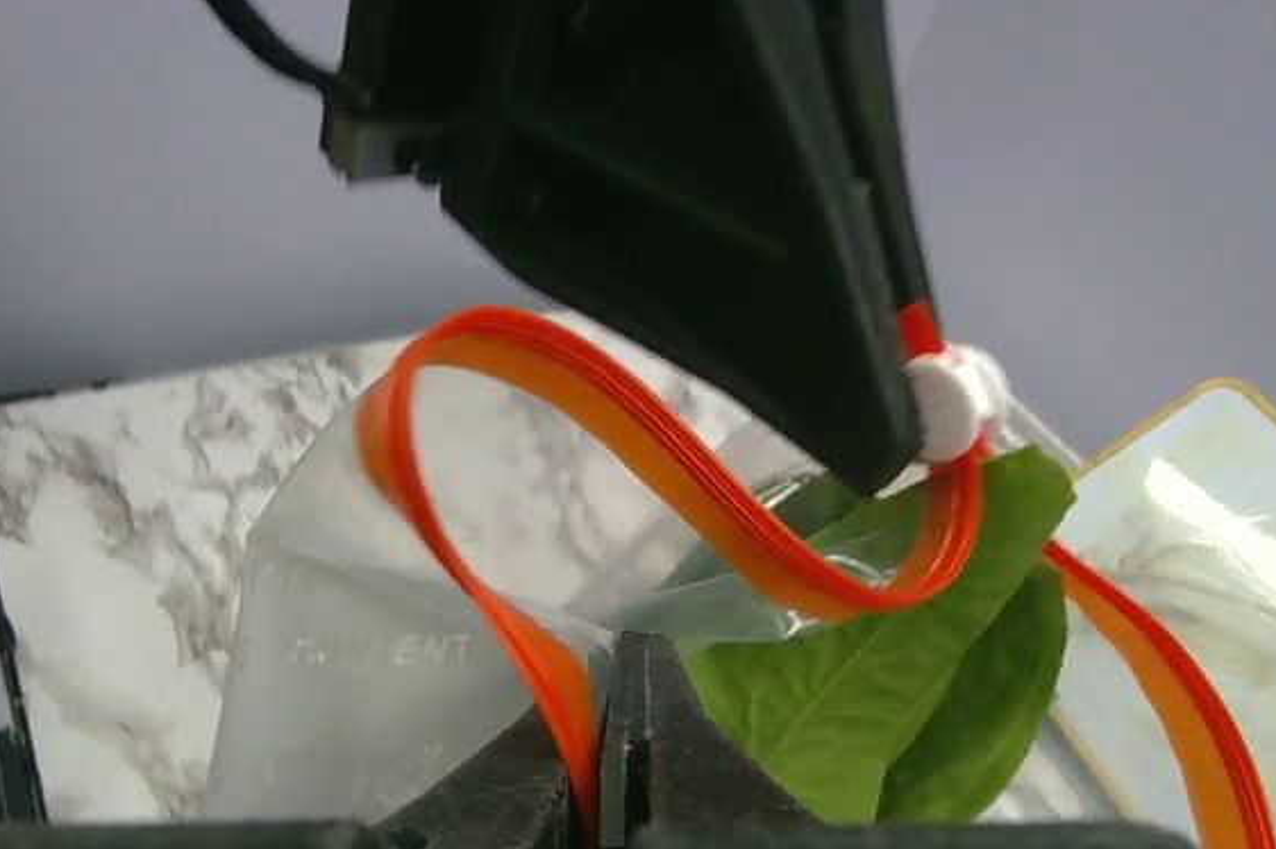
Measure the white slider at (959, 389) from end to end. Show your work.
True size ~ 1.5 cm
Endpoints: (953, 345), (969, 448)
Size in pixels = sqrt((969 - 953)**2 + (448 - 345)**2) = 104 px
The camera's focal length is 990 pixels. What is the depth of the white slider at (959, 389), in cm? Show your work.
Distance = focal length * true size / size in pixels = 990 * 1.5 / 104 = 14.3 cm
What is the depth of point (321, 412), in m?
0.65
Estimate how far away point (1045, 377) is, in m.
0.81
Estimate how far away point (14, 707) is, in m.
0.47
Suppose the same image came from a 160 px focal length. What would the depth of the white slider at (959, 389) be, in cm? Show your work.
Distance = focal length * true size / size in pixels = 160 * 1.5 / 104 = 2.3 cm
